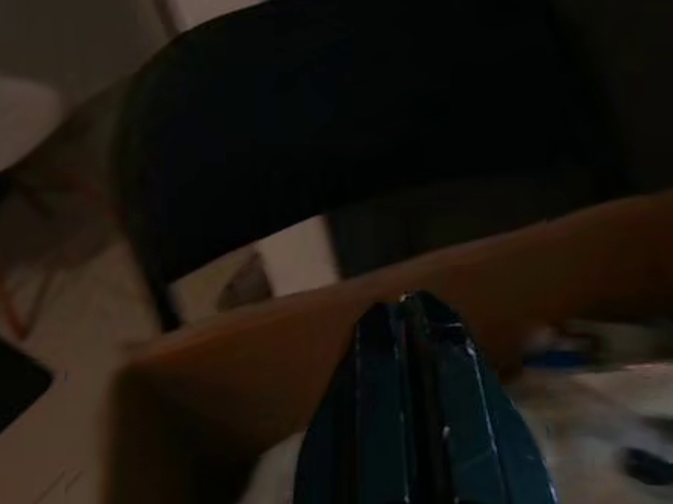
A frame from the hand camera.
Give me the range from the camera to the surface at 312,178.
50.2 centimeters.
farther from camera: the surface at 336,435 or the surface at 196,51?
The surface at 196,51.
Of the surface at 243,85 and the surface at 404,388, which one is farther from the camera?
The surface at 243,85.
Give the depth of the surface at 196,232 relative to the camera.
48.2 centimeters.
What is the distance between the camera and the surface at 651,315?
48.1 centimeters.
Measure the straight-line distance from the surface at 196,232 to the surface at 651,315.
36.1 centimeters.
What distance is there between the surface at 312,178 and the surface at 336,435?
43.4 centimeters.
